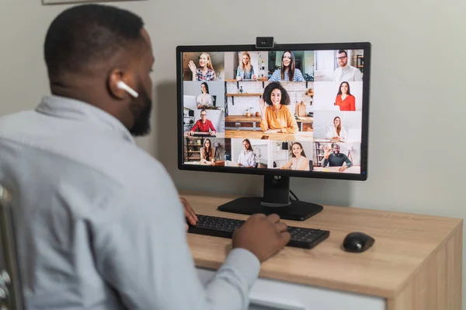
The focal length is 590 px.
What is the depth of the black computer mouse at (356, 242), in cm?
135.9
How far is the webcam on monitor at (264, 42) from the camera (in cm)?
167.2
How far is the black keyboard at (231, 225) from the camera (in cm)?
149.3
